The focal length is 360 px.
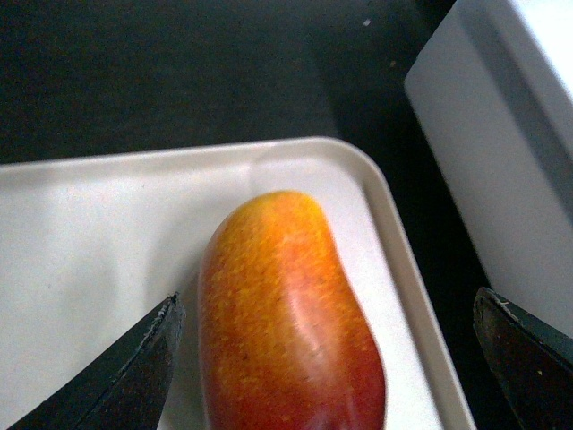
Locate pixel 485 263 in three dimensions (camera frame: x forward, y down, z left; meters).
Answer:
(0.169, 0.019, -0.089)

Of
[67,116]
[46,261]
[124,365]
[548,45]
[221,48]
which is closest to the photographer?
[124,365]

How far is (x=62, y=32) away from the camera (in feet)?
0.706

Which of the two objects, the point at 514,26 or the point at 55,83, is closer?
the point at 514,26

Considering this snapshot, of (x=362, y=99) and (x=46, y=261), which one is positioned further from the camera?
(x=362, y=99)

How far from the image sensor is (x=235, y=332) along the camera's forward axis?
0.111 m

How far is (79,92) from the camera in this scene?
0.201 metres

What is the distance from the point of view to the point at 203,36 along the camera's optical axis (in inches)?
9.17

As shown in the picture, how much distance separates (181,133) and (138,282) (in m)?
0.086

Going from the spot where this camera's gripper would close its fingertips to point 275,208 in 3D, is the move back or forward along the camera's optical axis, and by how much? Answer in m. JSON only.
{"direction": "forward", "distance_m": 0.029}

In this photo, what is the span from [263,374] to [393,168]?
0.493 feet

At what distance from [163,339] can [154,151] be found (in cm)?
13.2

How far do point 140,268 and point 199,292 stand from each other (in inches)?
2.27

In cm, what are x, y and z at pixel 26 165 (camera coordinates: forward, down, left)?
(16.9, -2.8, 12.7)

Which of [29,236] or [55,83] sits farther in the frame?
[55,83]

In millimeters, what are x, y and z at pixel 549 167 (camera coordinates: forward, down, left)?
(130, -21, -92)

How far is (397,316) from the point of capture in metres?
0.176

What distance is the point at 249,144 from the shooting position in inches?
7.53

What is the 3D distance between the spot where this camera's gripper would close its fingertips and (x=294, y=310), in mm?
14

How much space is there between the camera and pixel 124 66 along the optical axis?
0.700 ft

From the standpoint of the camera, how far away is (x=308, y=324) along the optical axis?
110mm

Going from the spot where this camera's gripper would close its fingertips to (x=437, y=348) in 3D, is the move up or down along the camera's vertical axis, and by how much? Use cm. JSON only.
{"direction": "down", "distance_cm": 3.6}

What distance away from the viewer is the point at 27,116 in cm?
19.0

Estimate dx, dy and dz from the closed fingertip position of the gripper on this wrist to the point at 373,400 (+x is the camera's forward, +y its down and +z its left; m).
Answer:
(0.005, 0.029, -0.014)

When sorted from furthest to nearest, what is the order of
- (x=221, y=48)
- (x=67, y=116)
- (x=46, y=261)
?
(x=221, y=48)
(x=67, y=116)
(x=46, y=261)

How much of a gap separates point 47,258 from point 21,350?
0.039 metres
